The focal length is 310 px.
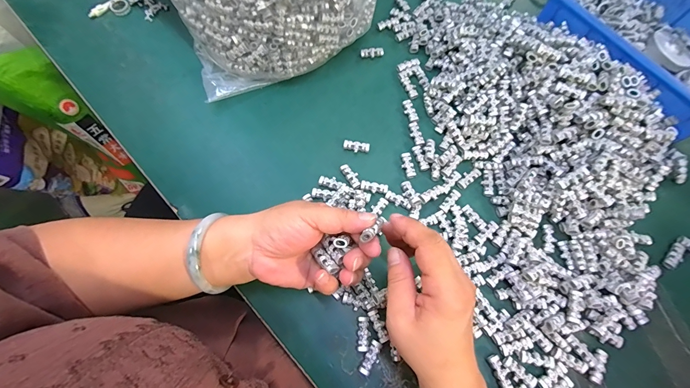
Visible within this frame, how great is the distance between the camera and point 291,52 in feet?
1.179

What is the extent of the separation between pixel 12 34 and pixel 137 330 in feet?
2.392

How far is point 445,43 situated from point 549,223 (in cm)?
25.4

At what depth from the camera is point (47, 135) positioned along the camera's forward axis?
746 mm

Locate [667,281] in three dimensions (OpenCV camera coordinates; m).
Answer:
(0.340, 0.092, 0.331)

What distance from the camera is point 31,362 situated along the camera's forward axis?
156 millimetres

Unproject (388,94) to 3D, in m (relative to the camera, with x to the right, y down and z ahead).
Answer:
(0.055, -0.126, 0.399)

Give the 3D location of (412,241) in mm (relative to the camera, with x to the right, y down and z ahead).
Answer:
(49, 35, 231)

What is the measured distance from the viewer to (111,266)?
0.799ft

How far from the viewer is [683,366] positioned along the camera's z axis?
29.7 centimetres

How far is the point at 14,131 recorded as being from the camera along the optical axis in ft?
2.151

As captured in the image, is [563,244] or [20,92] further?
[20,92]

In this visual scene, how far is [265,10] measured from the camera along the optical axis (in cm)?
31.7

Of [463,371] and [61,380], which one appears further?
[463,371]

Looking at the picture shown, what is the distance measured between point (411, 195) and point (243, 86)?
0.789 feet

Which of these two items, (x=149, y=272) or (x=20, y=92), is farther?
(x=20, y=92)

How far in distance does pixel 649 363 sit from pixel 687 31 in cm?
42.0

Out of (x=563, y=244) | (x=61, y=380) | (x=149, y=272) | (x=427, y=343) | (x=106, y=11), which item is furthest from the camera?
(x=106, y=11)

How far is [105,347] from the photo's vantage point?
7.06 inches

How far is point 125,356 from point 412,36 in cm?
44.7

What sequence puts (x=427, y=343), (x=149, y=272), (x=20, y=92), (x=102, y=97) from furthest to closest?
(x=20, y=92)
(x=102, y=97)
(x=149, y=272)
(x=427, y=343)

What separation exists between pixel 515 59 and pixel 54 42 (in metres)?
0.566

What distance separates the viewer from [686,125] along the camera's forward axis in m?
0.341
